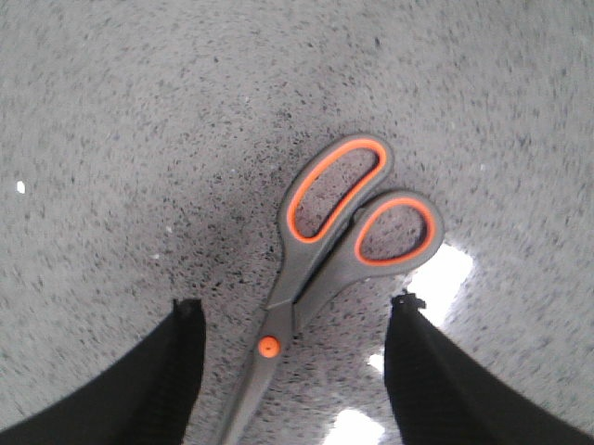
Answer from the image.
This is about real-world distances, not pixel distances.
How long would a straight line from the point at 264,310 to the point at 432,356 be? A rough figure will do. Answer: Roughly 16 centimeters in a straight line.
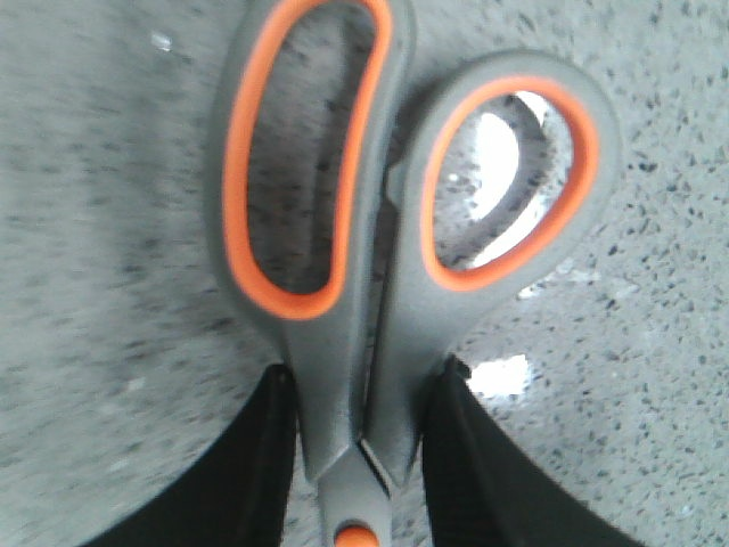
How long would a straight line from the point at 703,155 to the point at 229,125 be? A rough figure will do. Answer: Roughly 11 centimeters in a straight line.
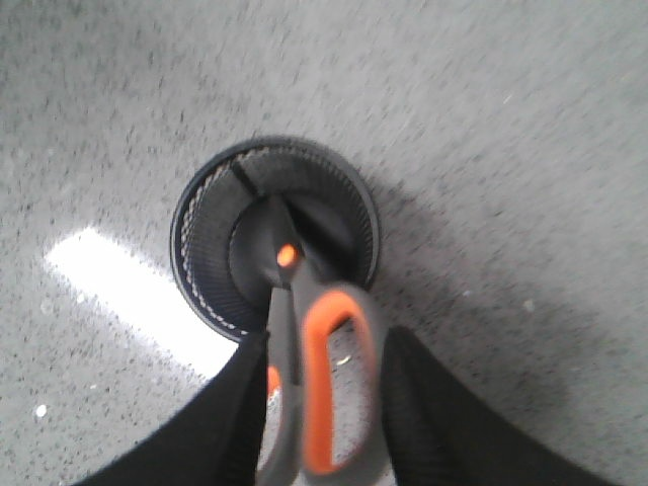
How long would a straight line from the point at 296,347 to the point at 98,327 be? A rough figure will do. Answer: Roughly 19 centimeters in a straight line.
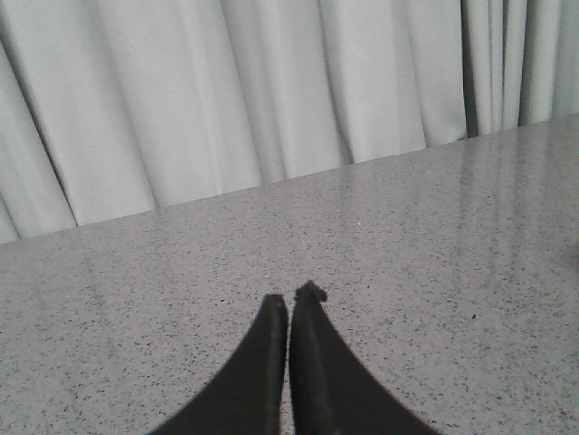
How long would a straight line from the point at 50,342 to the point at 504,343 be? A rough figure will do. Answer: Roughly 37 centimeters in a straight line.
